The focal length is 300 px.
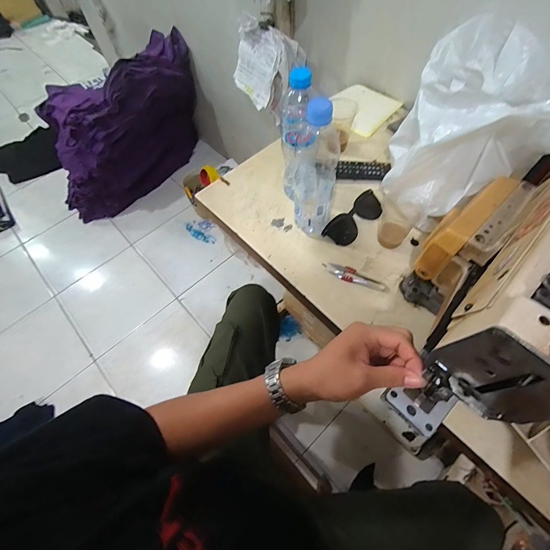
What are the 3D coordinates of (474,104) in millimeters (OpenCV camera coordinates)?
(279, -240, 422)

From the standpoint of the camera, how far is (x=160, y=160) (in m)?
1.551

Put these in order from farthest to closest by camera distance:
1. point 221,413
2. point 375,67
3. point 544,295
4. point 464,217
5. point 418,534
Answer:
point 375,67
point 418,534
point 464,217
point 221,413
point 544,295

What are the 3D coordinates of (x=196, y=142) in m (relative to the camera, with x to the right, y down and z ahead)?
(-0.448, -0.756, 1.717)

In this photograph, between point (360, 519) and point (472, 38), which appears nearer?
point (472, 38)

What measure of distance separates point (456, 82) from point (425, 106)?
0.210 feet

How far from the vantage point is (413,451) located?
97.2 centimetres

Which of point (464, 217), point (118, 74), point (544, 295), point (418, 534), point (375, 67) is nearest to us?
point (544, 295)

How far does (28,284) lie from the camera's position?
1.353 m

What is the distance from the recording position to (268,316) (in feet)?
2.301

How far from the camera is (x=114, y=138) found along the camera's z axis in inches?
48.84

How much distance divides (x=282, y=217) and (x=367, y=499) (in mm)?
545

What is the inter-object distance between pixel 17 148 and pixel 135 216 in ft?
2.707

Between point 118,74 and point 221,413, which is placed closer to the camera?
point 221,413

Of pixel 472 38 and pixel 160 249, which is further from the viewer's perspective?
pixel 160 249

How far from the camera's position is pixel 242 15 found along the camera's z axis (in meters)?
0.845

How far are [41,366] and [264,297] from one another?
3.374ft

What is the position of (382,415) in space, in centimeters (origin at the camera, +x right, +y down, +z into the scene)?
(36.6, 47.8, 102.7)

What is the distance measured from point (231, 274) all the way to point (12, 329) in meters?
0.903

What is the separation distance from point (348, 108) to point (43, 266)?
1.505m

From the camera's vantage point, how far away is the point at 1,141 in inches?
63.39

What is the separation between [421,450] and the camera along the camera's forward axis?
3.159 feet

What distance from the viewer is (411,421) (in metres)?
0.320
